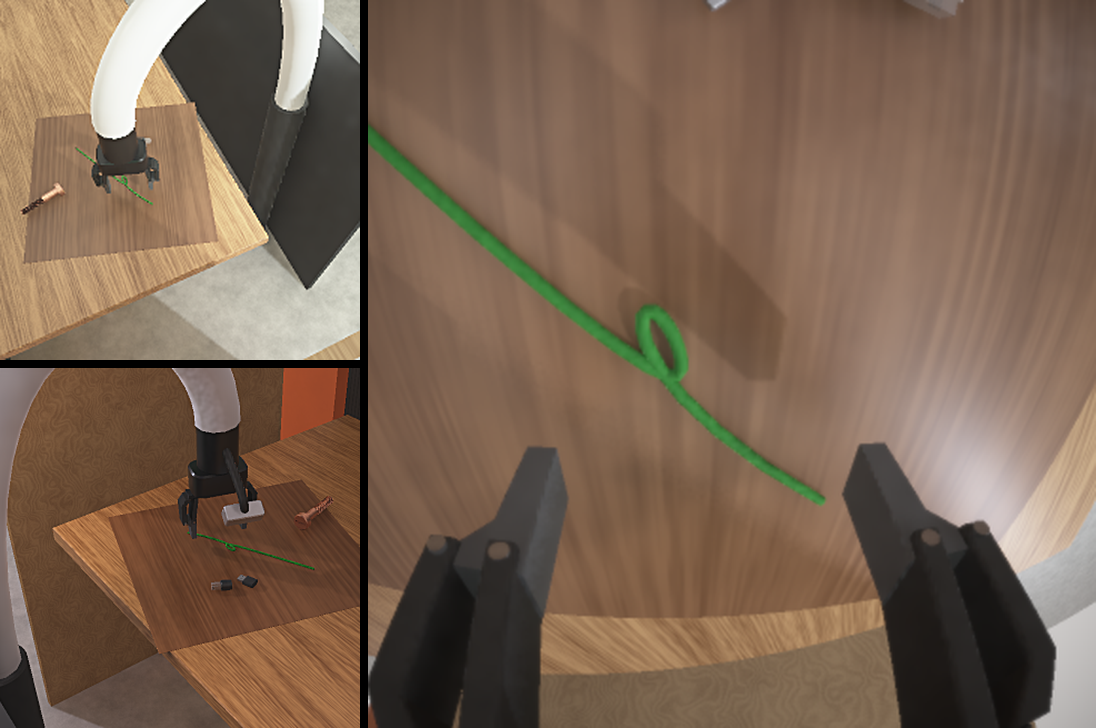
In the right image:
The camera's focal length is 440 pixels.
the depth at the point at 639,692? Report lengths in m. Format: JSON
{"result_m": 0.437}
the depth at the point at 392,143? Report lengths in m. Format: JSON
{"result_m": 0.077}
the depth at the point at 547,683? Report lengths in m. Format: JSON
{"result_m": 0.457}
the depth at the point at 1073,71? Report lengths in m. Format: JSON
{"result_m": 0.083}
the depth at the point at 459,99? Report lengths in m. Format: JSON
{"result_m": 0.076}
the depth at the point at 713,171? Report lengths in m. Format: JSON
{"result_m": 0.095}
